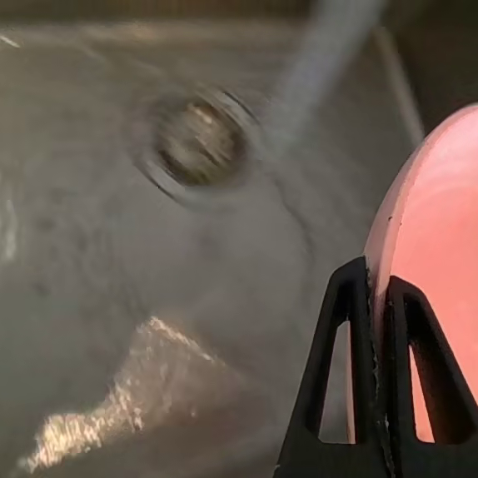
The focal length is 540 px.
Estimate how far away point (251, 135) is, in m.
0.51
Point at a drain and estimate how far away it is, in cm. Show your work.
Position in the image: (201, 144)
Edges: (155, 145), (245, 137)
Apparent size = sqrt((245 - 155)^2 + (145 - 137)^2) = 90 px
Physical size: about 8.3 cm
Depth = focal length * physical size / apparent size = 540 * 8.3 / 90 = 49.8 cm
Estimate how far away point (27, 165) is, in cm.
41.6
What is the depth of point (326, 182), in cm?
53.8
